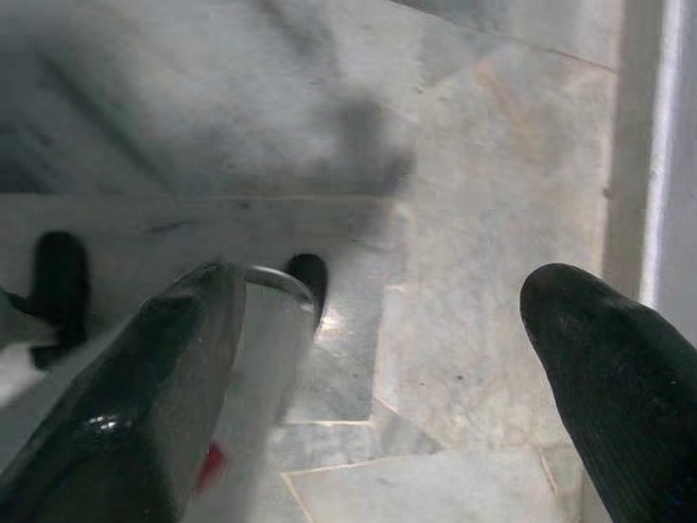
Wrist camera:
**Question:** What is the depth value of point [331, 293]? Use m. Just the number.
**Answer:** 0.64

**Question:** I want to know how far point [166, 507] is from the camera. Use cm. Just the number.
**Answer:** 7

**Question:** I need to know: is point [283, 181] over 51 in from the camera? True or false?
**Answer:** false

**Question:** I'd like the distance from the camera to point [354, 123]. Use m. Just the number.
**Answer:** 0.63

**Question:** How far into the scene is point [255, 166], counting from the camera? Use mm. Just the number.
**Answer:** 627

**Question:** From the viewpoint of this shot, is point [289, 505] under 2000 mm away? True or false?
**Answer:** true

